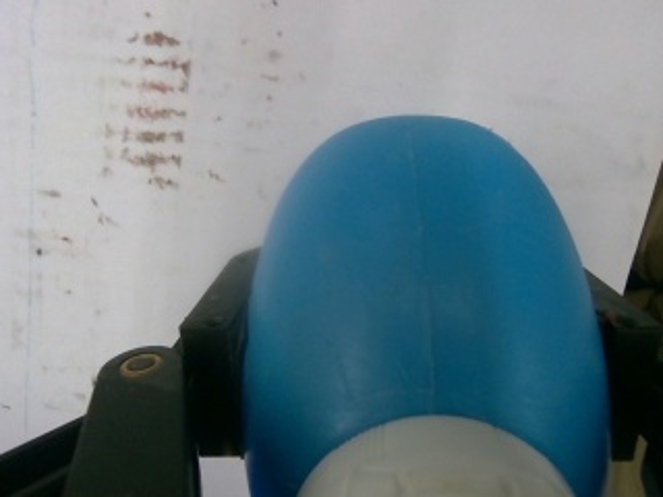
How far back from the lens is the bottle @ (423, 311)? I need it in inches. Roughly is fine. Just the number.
3
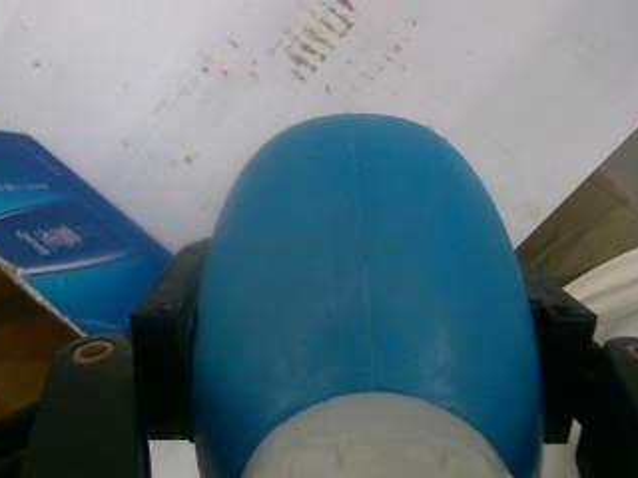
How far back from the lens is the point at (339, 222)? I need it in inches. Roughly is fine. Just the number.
3
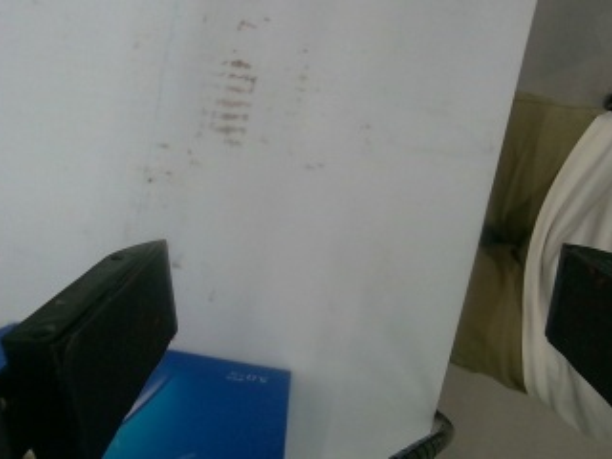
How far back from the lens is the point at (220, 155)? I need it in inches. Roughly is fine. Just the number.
14
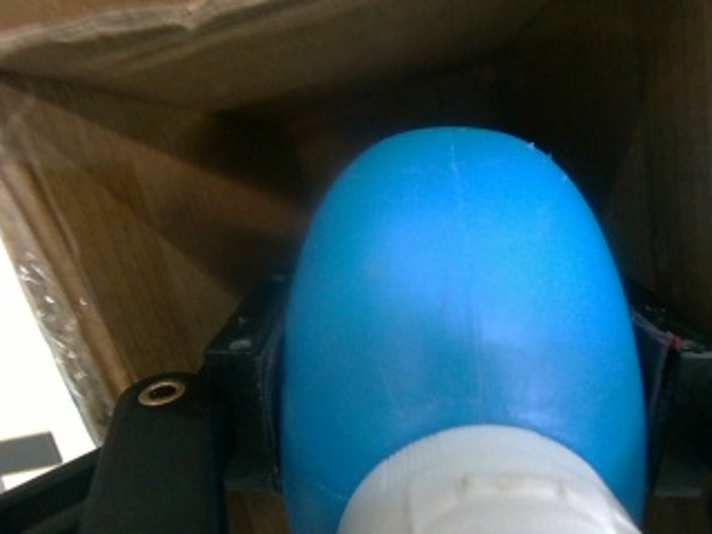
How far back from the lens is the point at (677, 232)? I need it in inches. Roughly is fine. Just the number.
4
